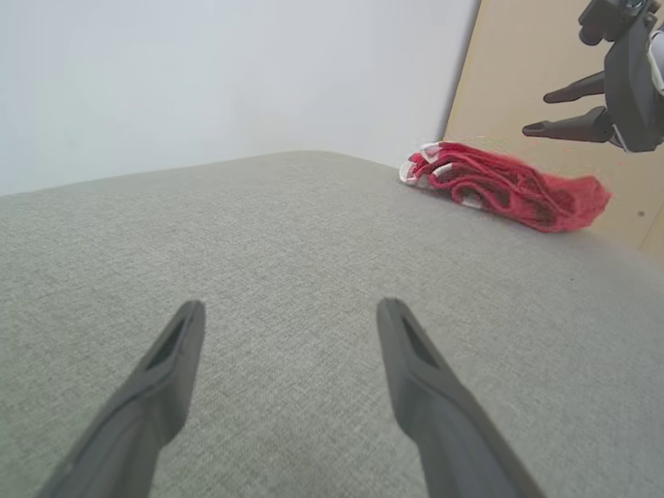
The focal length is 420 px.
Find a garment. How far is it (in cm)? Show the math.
Location: (512, 192)
Edge pixels: (407, 163), (602, 213)
Apparent size = √((602 - 407)² + (213 - 163)²) = 201 px
True size ≈ 18.8 cm
Depth = focal length × true size / apparent size = 420 × 18.8 / 201 = 39.3 cm
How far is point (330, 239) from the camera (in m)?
0.27
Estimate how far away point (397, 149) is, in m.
1.11
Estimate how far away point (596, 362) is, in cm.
22.0
